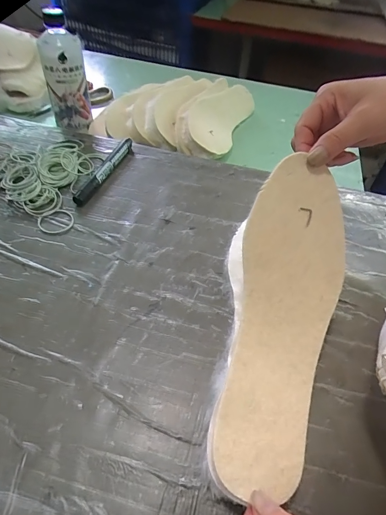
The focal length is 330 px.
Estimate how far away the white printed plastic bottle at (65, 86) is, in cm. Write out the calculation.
Edge pixels: (56, 28), (75, 131)
Physical size across the line of sight ~ 18.0 cm
Apparent size = sqrt((75 - 56)**2 + (131 - 28)**2) = 105 px
Depth = focal length * physical size / apparent size = 330 * 18.0 / 105 = 56.6 cm
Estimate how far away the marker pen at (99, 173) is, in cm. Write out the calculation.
Edge pixels: (131, 140), (75, 203)
Physical size across the line of sight ~ 11.9 cm
Apparent size = sqrt((131 - 75)**2 + (203 - 140)**2) = 84 px
Depth = focal length * physical size / apparent size = 330 * 11.9 / 84 = 46.8 cm
